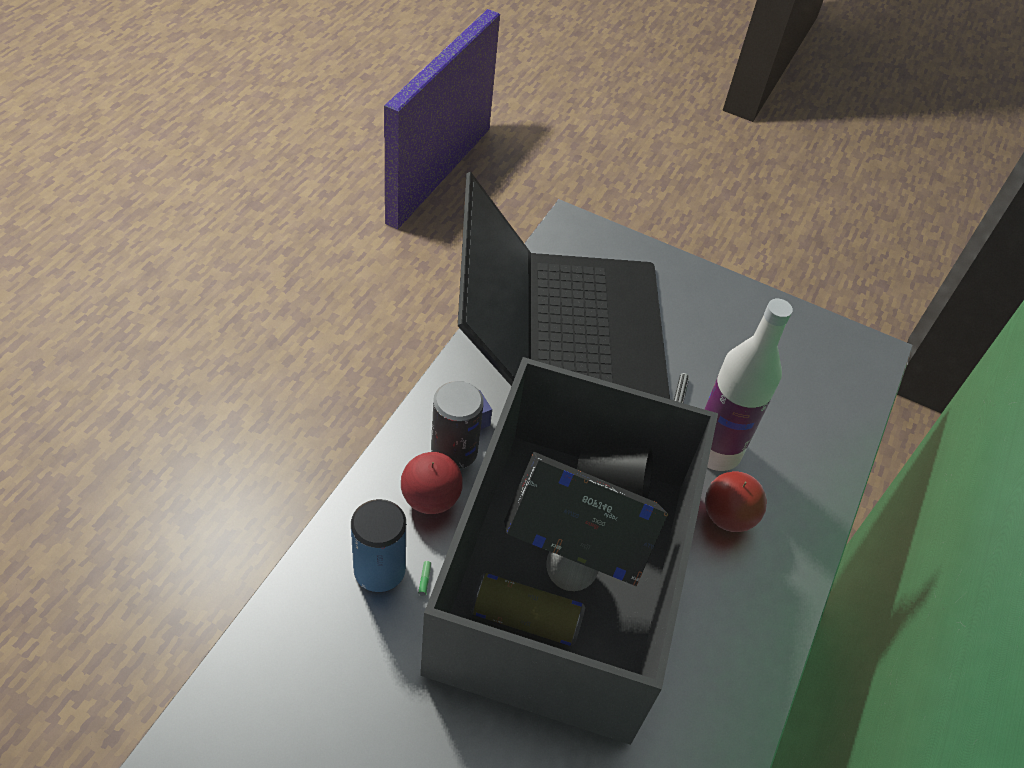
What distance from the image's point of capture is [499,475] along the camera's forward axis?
1.340m

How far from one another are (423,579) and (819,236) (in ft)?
6.312

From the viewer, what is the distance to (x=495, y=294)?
1437 millimetres

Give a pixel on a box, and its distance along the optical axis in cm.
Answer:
[585,519], 115.2 cm

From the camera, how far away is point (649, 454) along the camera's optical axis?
1317 millimetres

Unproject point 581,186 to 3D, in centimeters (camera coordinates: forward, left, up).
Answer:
(280.0, -19.8, 56.3)

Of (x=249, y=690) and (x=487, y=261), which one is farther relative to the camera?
(x=487, y=261)

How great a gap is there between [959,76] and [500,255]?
255.4 cm

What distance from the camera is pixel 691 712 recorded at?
117.8cm

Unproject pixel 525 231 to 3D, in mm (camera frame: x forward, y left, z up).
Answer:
(2660, -37, 413)

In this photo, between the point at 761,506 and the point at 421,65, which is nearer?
the point at 761,506

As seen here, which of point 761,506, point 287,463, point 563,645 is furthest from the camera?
point 287,463

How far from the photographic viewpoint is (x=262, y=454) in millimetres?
2136

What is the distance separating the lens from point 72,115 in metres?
2.782

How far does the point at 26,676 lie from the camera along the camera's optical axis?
70.47 inches

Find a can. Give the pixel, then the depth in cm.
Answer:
(457, 422), 127.2 cm

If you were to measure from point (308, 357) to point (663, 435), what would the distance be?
122.8 centimetres

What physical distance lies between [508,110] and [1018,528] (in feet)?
7.449

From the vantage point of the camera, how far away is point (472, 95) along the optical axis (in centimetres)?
268.9
